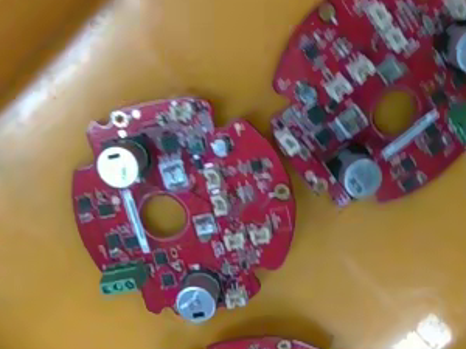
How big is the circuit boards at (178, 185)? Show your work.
Actual size ≈ 8.7 cm
Edges: (155, 103), (215, 315)
Size in pixels = √((215 − 155)² + (315 − 103)²) = 220 px
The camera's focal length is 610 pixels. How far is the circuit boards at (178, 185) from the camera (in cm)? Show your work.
Depth = focal length × actual size / size in pixels = 610 × 8.7 / 220 = 24.1 cm
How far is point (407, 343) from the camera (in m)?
0.29
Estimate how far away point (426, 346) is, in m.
0.30
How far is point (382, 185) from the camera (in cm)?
26.0
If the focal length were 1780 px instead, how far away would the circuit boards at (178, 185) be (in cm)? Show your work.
Depth = focal length × actual size / size in pixels = 1780 × 8.7 / 220 = 70.4 cm
